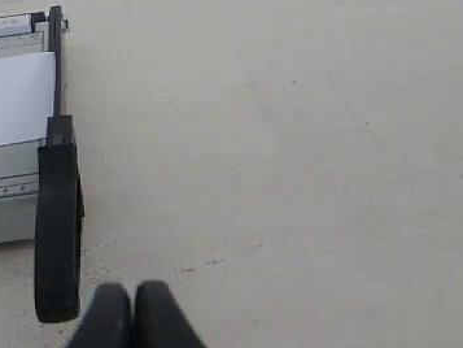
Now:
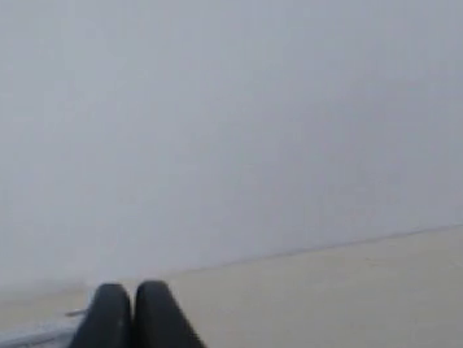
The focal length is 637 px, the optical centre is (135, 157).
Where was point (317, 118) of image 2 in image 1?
out of view
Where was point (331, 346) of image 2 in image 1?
[270, 57]
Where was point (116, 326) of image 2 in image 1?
on the gripper
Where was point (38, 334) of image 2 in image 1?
out of view
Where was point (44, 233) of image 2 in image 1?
out of view
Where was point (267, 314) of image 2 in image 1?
[209, 27]
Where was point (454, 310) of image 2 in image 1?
[397, 27]
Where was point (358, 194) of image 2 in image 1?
out of view
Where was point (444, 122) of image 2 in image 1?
out of view
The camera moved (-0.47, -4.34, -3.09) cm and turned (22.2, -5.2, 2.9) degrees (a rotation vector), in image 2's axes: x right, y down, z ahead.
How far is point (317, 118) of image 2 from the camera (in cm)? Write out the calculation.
Match in image 1: out of view, so can't triangulate
Depth ≈ 66.0 cm
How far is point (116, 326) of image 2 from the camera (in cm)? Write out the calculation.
Match in image 1: it moves with the camera, so can't triangulate
Depth ≈ 9.8 cm
